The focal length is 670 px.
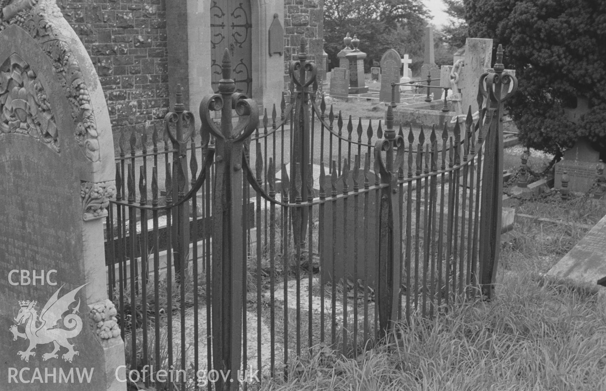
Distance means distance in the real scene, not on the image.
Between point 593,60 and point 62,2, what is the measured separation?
7540 millimetres

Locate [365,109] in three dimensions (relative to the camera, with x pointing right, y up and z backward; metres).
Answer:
(1.62, 2.24, -17.41)

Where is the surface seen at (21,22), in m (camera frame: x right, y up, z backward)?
(-1.26, 0.78, -2.99)

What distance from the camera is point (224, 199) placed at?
9.85ft

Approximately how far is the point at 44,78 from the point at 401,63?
1801cm

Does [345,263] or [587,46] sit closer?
[345,263]

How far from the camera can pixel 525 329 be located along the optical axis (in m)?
4.32

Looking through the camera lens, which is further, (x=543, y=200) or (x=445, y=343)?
(x=543, y=200)

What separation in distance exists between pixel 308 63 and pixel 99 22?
6.06 meters

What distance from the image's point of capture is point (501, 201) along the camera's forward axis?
479 centimetres

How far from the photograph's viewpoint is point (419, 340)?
13.1ft

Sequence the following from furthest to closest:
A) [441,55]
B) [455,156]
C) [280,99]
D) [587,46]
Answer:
[441,55], [280,99], [587,46], [455,156]

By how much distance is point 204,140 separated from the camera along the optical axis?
166 inches

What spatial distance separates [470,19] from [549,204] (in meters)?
3.02

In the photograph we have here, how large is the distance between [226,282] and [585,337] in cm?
249

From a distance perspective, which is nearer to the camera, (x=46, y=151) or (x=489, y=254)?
(x=46, y=151)

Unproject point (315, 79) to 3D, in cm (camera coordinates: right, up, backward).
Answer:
(11, 103, -592)

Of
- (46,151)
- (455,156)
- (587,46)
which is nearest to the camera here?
(46,151)

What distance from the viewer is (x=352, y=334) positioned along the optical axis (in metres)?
4.14

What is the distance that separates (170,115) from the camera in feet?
15.6

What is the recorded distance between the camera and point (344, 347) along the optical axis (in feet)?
12.4

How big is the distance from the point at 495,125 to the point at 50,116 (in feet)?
9.81

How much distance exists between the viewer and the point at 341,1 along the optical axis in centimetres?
4053
